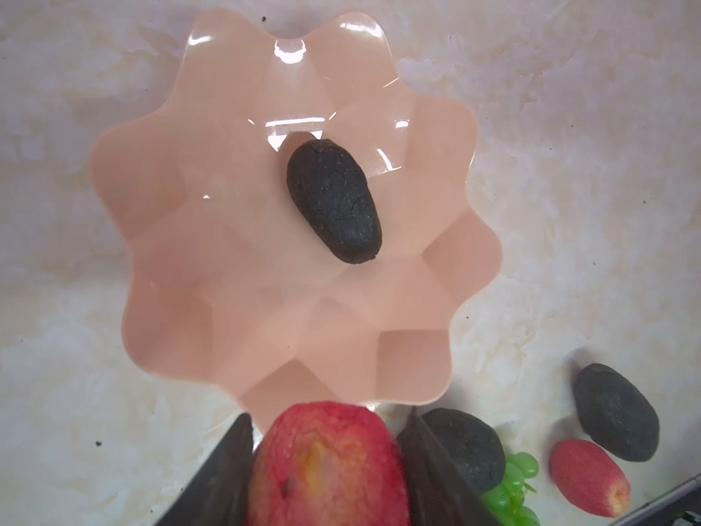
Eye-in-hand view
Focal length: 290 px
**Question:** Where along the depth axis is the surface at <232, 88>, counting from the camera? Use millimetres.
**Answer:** 186 mm

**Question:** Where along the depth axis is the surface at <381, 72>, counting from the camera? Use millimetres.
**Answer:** 211 mm

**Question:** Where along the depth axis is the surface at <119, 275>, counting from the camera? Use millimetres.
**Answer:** 194 mm

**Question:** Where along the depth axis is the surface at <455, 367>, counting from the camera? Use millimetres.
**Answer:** 282 mm

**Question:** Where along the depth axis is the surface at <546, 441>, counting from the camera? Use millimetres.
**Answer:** 313 mm

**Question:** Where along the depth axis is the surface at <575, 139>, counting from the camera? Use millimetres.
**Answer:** 348 mm

